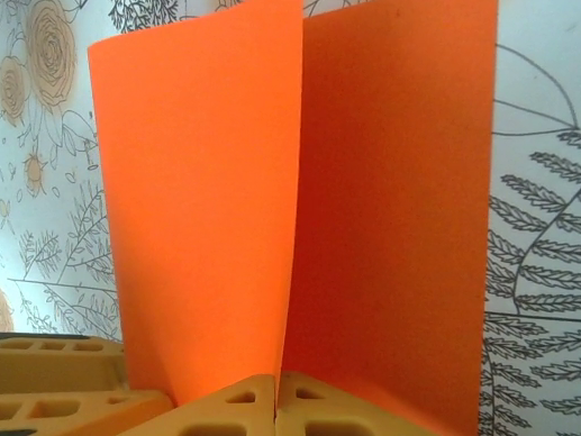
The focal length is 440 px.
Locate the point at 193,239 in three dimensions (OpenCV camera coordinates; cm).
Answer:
(-2.5, 0.6, 11.2)

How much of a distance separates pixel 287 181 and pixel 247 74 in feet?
0.082

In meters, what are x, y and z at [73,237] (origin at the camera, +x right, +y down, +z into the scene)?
(-0.090, 0.008, 0.180)

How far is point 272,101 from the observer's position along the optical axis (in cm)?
9.8

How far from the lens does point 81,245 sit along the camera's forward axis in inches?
6.93

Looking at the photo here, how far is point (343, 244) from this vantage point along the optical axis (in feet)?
0.320

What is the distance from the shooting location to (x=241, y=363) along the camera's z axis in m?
0.108

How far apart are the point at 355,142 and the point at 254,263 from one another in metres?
0.036

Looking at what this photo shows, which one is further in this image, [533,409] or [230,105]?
[230,105]

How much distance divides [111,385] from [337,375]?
85 millimetres

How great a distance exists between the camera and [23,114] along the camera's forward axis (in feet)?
0.622

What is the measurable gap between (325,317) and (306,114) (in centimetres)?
4.6

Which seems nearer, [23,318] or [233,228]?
[233,228]

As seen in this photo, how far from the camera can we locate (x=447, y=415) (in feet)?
0.294

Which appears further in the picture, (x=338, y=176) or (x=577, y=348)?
(x=338, y=176)

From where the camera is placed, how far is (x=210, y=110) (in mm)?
105

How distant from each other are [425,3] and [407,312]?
0.059 metres

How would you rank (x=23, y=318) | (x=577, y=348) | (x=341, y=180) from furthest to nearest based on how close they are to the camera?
(x=23, y=318) → (x=341, y=180) → (x=577, y=348)

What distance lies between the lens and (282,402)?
0.249 feet

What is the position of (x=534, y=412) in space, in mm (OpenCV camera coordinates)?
(44, 35, 80)

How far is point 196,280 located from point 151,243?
0.018m

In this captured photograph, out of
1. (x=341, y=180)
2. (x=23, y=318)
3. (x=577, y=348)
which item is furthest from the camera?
(x=23, y=318)

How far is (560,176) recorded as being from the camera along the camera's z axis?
7.3 cm
